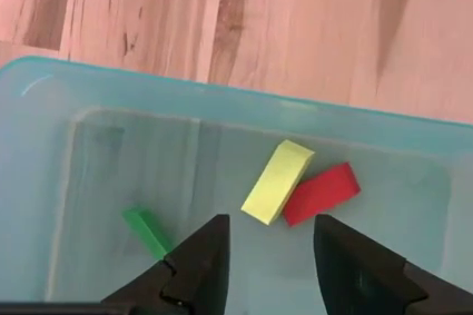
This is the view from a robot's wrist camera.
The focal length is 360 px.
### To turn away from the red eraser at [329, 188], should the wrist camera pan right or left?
Left

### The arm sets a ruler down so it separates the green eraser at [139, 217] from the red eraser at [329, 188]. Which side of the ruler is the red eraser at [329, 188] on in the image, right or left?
Right

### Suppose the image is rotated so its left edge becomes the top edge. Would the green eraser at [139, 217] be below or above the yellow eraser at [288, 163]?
Above

